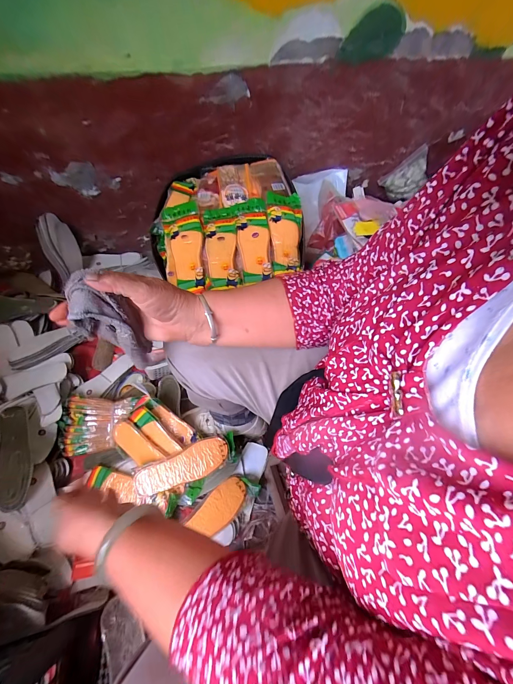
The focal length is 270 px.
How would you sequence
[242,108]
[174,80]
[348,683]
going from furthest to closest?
[242,108]
[174,80]
[348,683]

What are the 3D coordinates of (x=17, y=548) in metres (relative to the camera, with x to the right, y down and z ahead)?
(-0.478, 0.412, 0.548)

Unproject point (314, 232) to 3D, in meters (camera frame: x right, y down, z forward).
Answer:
(0.197, -0.371, 0.928)

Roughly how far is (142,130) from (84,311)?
76.6cm

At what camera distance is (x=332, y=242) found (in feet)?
2.947

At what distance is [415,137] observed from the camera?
110.6 centimetres

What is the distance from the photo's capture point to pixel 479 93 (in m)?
1.045

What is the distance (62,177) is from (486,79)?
1.497 m

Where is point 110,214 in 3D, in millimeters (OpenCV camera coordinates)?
(-490, -427, 920)

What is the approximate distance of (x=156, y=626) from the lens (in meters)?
0.214

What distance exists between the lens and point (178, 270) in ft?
2.066

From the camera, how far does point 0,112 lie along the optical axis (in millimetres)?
647

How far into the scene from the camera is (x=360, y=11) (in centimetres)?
68.4

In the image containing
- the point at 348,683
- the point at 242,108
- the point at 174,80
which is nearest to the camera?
the point at 348,683

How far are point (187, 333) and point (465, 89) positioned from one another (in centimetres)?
142.6

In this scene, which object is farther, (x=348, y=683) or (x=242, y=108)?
(x=242, y=108)

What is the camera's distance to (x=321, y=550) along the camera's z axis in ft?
0.821

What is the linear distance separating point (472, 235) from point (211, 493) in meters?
0.667

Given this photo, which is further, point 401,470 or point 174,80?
point 174,80

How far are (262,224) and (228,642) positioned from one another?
0.661m

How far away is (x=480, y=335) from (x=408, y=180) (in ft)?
4.493

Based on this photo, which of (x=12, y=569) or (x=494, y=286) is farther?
(x=12, y=569)

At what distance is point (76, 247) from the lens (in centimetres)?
93.0
